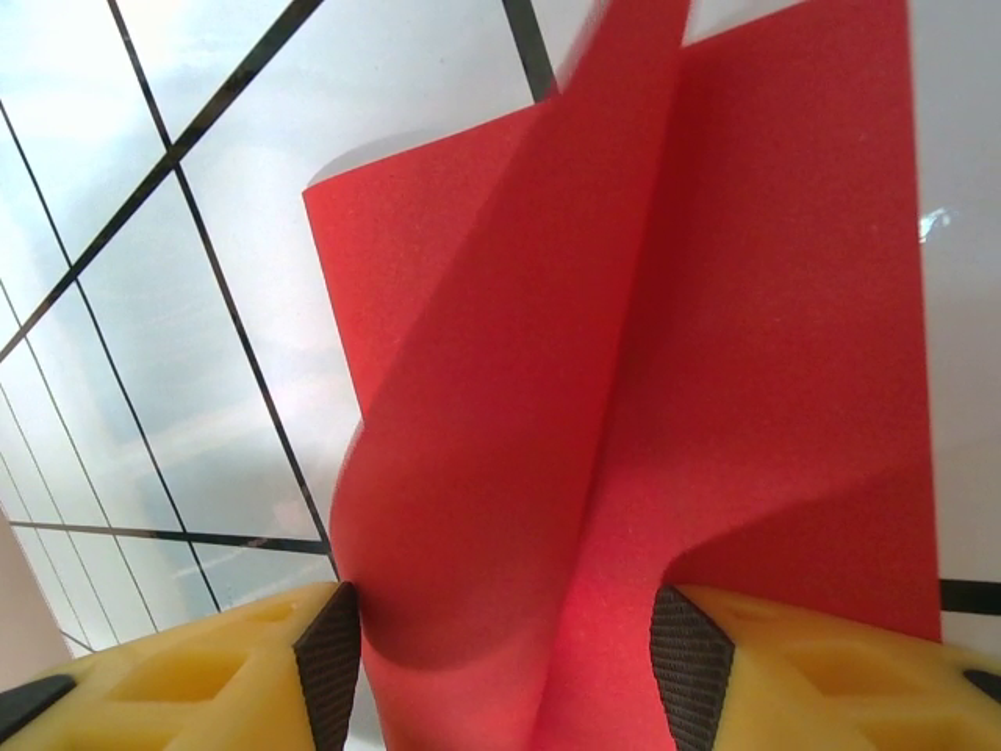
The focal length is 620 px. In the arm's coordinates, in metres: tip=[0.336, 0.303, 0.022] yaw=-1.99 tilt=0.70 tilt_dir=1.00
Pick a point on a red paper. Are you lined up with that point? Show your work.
Red paper: at (762, 465)
Where the gripper would land, going straight down: (550, 578)
Offset right in the picture ≈ 0.029 m
Offset up in the picture ≈ 0.029 m
Picture right, in the arm's axes = (cos(yaw), sin(yaw)) = (cos(-1.99), sin(-1.99)) = (-0.407, -0.913)
Picture up, in the arm's axes = (-sin(yaw), cos(yaw)) = (0.913, -0.407)
Move = offset right · picture right + offset up · picture up = 0.029 · (-0.407, -0.913) + 0.029 · (0.913, -0.407) = (0.015, -0.038) m
Goal = tip + move = (0.336, 0.303) + (0.015, -0.038) = (0.351, 0.265) m
Distance to move = √(0.015² + (-0.038)²) = 0.041 m
Lined up (within 0.02 m)? 0.041 ≥ 0.02, so no
